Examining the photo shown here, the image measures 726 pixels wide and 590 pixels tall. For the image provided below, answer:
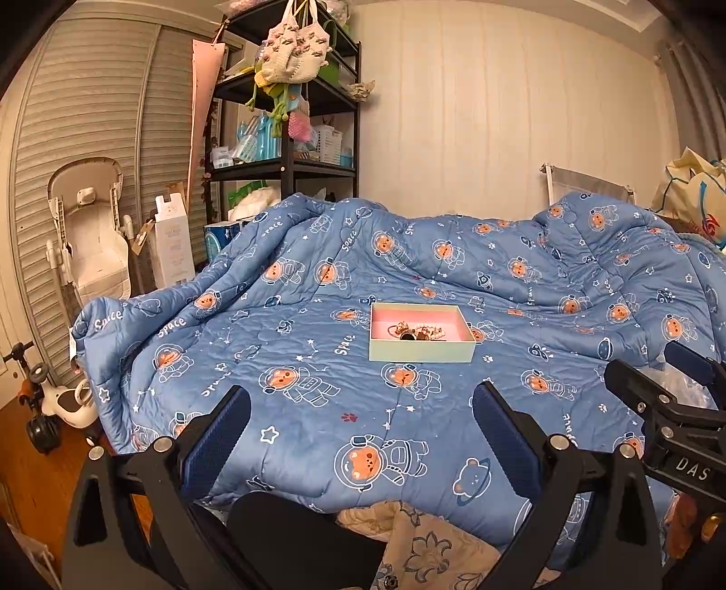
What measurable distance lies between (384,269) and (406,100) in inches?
50.12

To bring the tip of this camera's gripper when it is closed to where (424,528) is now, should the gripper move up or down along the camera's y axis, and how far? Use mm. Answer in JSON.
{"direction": "down", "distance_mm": 170}

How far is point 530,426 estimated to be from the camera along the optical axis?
0.247 ft

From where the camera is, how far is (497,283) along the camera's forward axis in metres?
0.768

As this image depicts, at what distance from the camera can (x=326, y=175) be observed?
1444mm

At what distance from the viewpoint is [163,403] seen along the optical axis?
0.350 m

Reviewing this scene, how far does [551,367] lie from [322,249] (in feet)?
2.079

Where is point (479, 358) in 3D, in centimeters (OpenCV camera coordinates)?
(23.1, 10.3, 50.6)

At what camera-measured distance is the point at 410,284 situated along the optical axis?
2.663 feet

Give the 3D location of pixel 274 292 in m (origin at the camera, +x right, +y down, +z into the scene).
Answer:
(-0.227, -0.036, 0.700)

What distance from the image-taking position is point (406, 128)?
1.420 metres

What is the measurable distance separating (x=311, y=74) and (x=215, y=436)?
107.1cm

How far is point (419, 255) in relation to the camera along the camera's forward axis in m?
0.820

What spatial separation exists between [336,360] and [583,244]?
89.8 cm

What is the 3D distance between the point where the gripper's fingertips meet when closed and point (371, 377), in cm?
33.4

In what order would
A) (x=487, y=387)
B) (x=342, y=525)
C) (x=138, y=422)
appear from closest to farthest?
1. (x=487, y=387)
2. (x=342, y=525)
3. (x=138, y=422)

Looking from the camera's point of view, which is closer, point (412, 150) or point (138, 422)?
point (138, 422)

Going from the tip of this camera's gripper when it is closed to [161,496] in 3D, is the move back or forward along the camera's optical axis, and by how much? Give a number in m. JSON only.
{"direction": "back", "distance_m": 0.088}

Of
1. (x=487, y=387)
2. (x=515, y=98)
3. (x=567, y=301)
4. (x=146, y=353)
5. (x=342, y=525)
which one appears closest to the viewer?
(x=487, y=387)

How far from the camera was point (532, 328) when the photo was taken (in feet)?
1.827

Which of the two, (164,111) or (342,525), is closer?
(342,525)

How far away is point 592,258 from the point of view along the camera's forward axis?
0.695 metres

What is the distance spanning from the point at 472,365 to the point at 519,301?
1.303 feet

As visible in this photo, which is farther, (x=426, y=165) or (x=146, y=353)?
(x=426, y=165)

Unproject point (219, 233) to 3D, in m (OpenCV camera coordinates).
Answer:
(-0.474, -0.241, 0.821)

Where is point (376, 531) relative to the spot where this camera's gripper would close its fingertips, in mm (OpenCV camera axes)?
(16, 211, 99)

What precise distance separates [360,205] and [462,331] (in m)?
0.498
